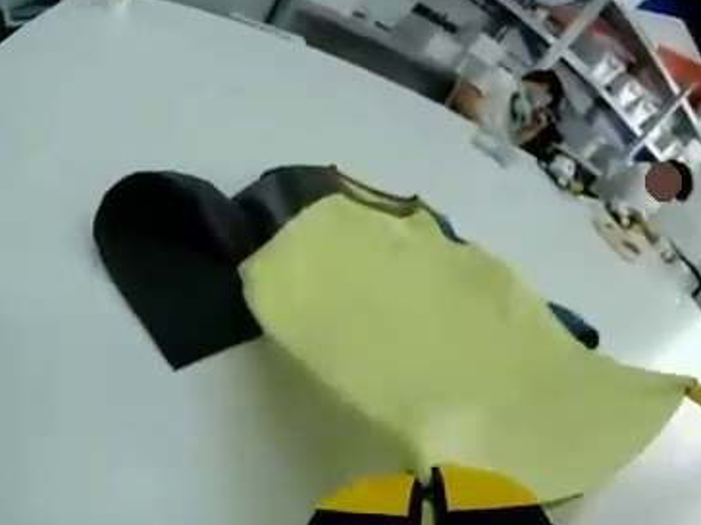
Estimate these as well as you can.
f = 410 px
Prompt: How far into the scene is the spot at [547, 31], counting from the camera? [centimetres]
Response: 195.4 cm

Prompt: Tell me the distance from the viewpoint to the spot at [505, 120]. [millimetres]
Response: 1923 mm

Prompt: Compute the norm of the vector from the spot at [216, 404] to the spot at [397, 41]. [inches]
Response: 85.9 in

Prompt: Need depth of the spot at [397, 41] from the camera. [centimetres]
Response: 197.7 cm

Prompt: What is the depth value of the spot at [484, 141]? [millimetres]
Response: 965 mm

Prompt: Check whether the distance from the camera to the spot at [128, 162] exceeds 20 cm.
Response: yes

